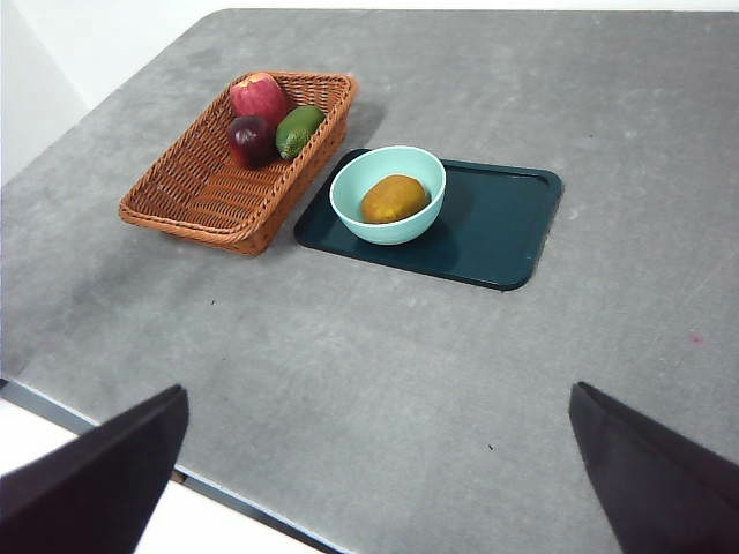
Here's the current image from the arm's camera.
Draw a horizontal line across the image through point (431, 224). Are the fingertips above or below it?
Below.
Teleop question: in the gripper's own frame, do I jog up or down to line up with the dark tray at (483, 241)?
Down.
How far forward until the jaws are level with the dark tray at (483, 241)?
401 mm.
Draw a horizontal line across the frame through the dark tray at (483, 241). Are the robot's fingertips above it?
No.
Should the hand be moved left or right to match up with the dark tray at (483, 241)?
Right.
